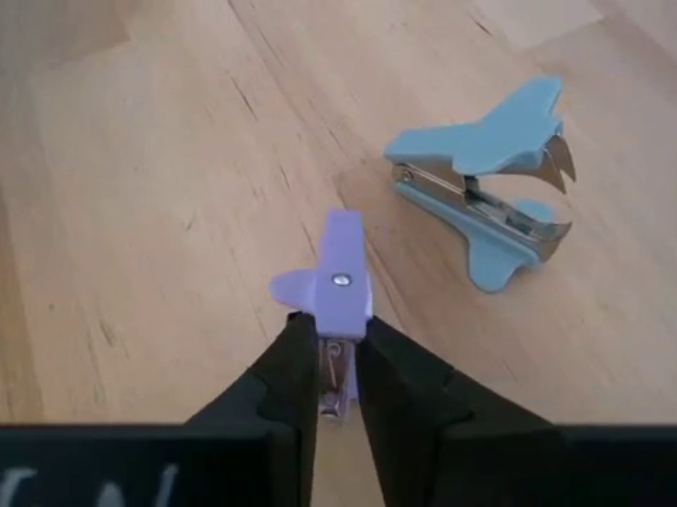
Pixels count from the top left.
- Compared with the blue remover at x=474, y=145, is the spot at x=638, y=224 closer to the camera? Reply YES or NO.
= NO.
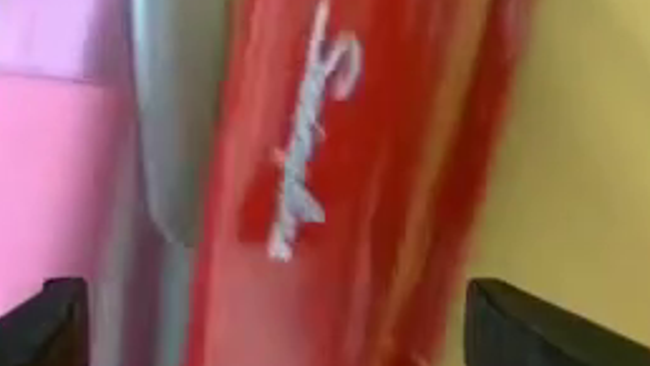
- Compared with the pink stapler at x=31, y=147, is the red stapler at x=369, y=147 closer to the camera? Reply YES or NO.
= YES.
